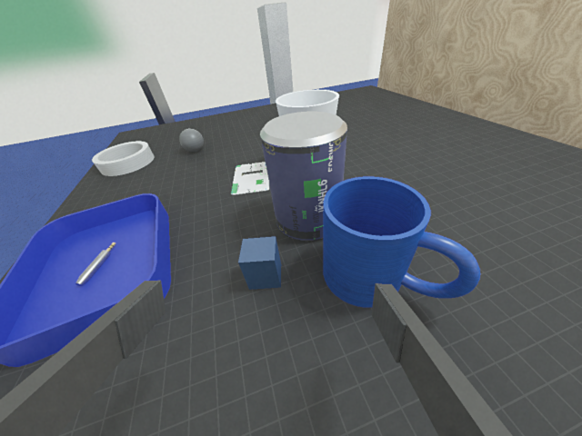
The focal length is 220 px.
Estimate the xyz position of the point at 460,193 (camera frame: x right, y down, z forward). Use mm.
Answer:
(207, -31, 271)

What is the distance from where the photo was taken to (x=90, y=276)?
0.716ft

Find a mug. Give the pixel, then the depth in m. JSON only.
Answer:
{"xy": [384, 254], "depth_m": 0.133}

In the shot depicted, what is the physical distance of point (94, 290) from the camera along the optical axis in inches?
8.27

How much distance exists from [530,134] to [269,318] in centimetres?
50.1

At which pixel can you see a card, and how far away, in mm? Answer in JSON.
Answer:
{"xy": [250, 178], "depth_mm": 342}

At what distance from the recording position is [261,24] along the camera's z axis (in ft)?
4.165

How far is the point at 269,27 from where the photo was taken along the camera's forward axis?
1.182 meters

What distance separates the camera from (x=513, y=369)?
139mm

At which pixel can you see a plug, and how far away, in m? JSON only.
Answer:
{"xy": [94, 266], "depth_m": 0.223}

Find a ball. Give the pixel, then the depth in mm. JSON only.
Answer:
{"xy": [191, 140], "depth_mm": 410}

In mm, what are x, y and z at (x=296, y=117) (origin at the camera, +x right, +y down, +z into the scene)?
(5, -91, 201)

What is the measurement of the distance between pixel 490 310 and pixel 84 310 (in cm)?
33.3

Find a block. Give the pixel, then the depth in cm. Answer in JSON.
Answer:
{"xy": [260, 262], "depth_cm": 17.3}

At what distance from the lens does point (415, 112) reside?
493mm

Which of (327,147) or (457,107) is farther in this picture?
(457,107)

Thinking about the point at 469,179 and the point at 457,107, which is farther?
the point at 457,107

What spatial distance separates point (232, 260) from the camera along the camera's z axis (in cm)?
22.6

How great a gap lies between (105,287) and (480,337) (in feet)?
1.027

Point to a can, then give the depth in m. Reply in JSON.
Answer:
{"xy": [303, 168], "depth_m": 0.174}

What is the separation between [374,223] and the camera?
0.651 feet

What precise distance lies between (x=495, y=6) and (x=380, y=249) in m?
0.563

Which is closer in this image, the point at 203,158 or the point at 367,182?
the point at 367,182
